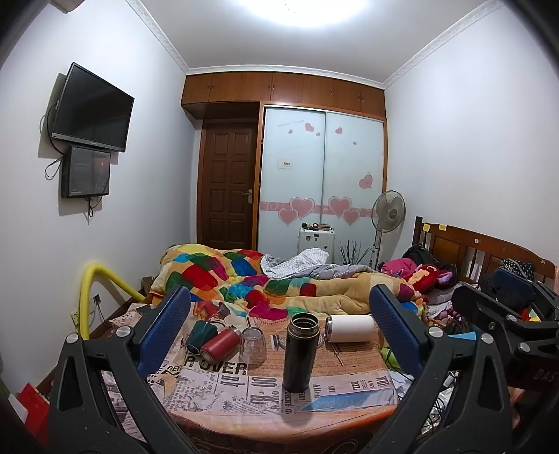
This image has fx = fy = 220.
depth at the white cup at 349,328: 53 centimeters.
depth at the newspaper-print table at 244,384: 40 centimeters.
camera depth of the dark green cup at 198,333: 49 centimeters.
camera-to-red cup at 219,345 distance: 47 centimeters.
depth at the black flask at 300,353: 35 centimeters.
the point at 355,296 camera range: 91 centimeters.
nearest to cam (the colourful quilt at 279,283|the point at 348,375): The point at 348,375.
